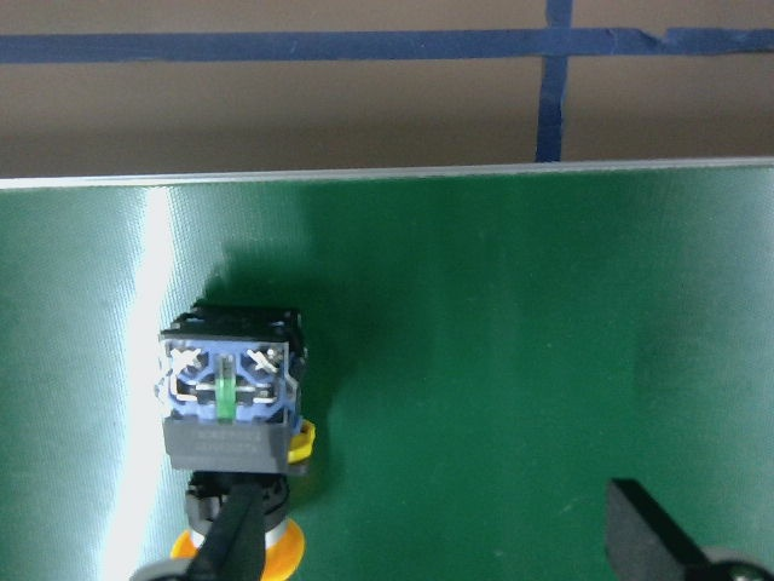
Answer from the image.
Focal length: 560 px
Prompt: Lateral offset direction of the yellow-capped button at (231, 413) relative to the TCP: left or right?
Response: left

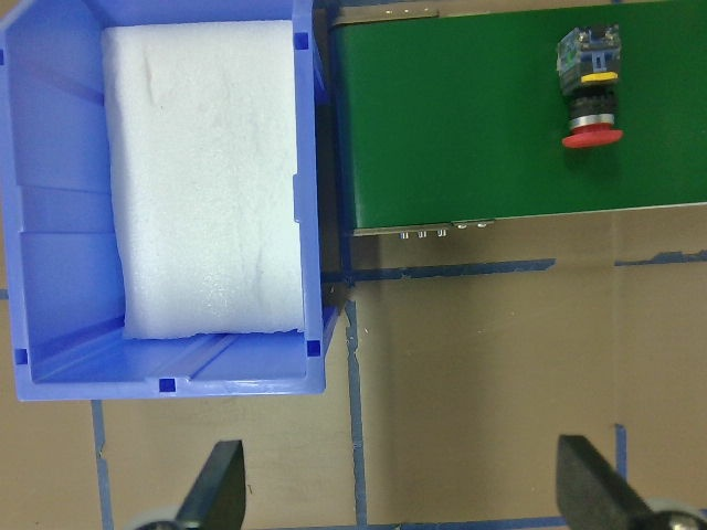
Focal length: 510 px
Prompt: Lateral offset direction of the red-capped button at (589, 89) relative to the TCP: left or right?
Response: right

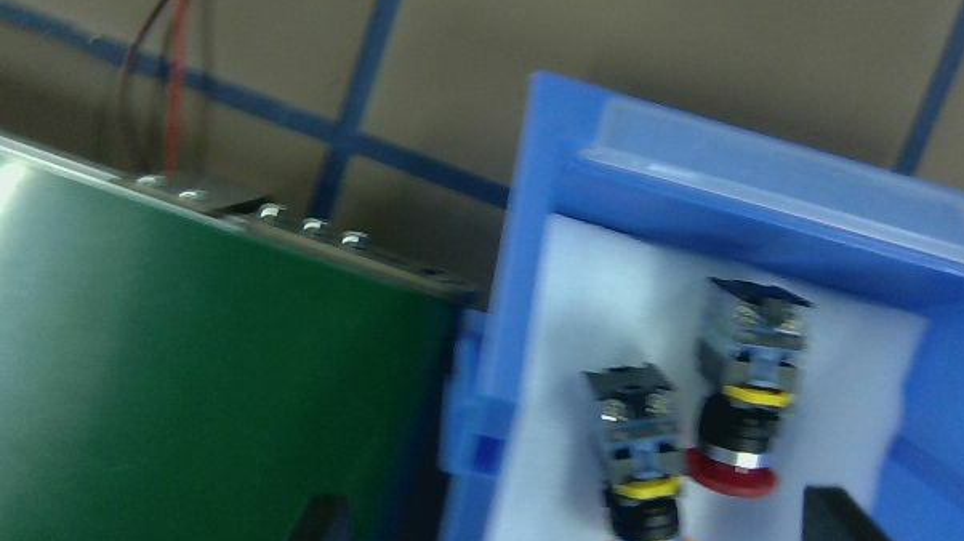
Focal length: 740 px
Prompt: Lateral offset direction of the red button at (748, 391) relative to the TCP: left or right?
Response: right

